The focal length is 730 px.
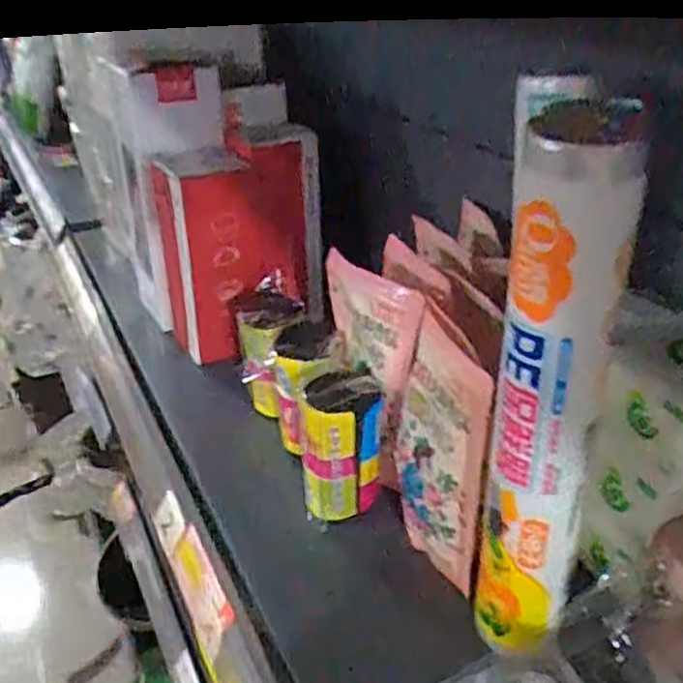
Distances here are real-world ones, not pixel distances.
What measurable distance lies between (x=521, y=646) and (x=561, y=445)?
149 mm

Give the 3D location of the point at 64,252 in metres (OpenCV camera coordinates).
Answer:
(-0.426, -0.136, 1.124)

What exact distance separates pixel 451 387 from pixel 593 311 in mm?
130

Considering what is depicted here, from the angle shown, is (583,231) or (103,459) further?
(103,459)

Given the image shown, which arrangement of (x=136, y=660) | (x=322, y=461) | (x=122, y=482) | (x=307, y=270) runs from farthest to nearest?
(x=136, y=660), (x=122, y=482), (x=307, y=270), (x=322, y=461)

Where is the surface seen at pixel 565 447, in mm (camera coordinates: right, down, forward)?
(107, 50, 348)

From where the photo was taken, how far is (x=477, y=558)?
1.433 ft

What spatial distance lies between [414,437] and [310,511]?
4.16 inches

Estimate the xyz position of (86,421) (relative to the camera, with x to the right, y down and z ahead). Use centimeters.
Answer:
(-48.1, 15.1, 137.9)

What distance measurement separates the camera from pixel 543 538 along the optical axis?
37.5 cm

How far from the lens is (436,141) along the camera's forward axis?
553 mm

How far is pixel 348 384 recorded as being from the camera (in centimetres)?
50.7

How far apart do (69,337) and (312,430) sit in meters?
0.957

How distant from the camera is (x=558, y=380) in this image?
12.93 inches

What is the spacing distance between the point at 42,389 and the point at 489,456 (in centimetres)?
208.3

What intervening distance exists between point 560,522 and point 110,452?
3.579 ft

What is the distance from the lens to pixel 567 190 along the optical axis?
0.288 metres

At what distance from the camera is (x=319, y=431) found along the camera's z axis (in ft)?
1.609

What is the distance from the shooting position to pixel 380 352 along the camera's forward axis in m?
0.518

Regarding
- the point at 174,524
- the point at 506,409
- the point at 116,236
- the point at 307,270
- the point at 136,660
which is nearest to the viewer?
the point at 506,409

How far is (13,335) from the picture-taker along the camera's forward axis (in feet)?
4.206

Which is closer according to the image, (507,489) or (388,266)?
(507,489)

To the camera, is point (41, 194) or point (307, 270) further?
point (41, 194)
